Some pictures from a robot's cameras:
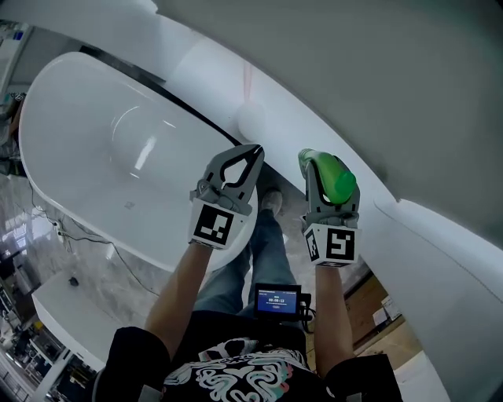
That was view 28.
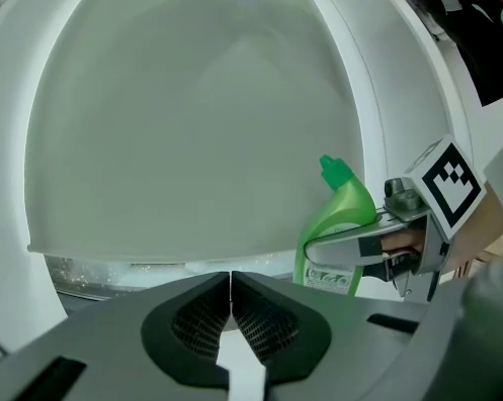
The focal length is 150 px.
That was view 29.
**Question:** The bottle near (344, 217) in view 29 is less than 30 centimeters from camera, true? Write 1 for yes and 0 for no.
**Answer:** 1

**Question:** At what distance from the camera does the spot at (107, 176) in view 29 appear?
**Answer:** 19.1 centimeters

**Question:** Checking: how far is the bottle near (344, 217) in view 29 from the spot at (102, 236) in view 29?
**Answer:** 36.1 centimeters

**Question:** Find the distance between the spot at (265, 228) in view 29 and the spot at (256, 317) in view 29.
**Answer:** 21.0 centimeters

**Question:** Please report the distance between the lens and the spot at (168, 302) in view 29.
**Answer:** 5.7 centimeters

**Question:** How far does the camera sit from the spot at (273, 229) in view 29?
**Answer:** 29.1 centimeters

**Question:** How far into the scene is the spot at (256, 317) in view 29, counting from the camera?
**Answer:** 7.8 centimeters

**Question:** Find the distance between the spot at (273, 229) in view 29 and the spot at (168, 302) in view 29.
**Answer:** 24.7 centimeters

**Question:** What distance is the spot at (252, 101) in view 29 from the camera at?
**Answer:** 25.3 centimeters

